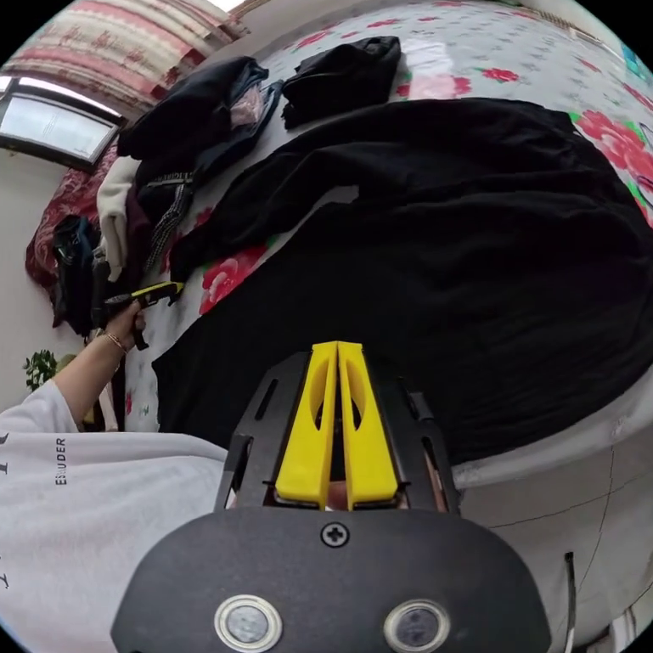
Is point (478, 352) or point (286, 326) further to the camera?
point (286, 326)

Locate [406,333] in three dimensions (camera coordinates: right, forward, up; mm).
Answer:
(77, 223, -6)

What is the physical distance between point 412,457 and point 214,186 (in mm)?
704

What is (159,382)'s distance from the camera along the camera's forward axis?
0.47m

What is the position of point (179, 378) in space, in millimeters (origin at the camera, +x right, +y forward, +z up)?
(-300, 424, -99)

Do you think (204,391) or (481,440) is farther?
(204,391)

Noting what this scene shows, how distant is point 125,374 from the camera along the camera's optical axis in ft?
2.14

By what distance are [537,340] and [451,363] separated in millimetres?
81

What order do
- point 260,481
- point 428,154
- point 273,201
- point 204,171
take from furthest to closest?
point 204,171, point 273,201, point 428,154, point 260,481

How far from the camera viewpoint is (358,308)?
0.25 m

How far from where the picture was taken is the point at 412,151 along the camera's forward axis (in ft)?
0.76

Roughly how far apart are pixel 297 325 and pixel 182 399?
307 millimetres

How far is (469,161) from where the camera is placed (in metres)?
0.20

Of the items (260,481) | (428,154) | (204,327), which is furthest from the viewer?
(204,327)

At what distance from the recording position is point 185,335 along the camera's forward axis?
433 mm

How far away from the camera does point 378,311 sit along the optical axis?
0.796 ft

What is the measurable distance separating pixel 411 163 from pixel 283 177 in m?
0.20

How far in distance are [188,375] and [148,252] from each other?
0.49 metres

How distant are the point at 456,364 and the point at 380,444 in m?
0.16

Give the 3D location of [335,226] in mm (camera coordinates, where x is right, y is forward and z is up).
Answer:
(11, 280, 123)

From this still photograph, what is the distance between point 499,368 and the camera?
0.560 ft

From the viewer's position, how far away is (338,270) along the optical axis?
274 millimetres
